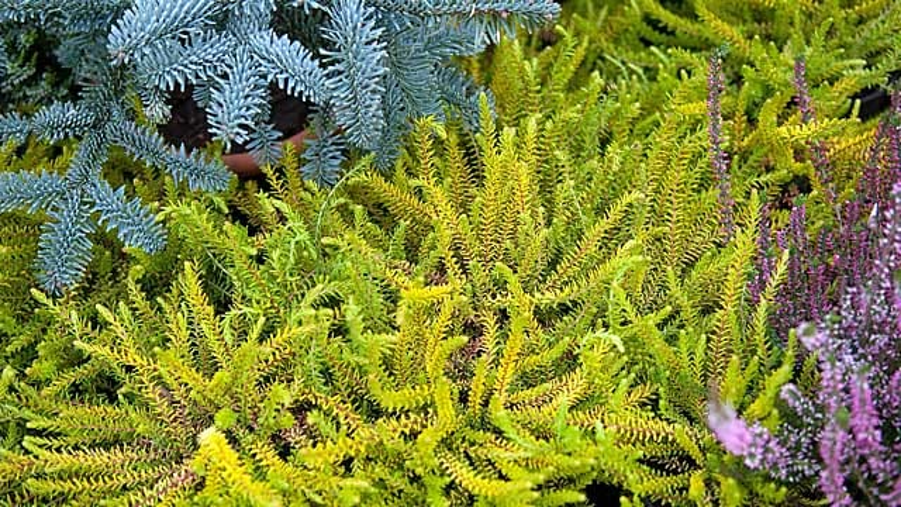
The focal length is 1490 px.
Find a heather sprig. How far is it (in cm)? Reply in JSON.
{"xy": [718, 141], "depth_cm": 95.3}
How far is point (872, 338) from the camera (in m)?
0.83
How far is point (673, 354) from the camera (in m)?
0.90
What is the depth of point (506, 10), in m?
0.95
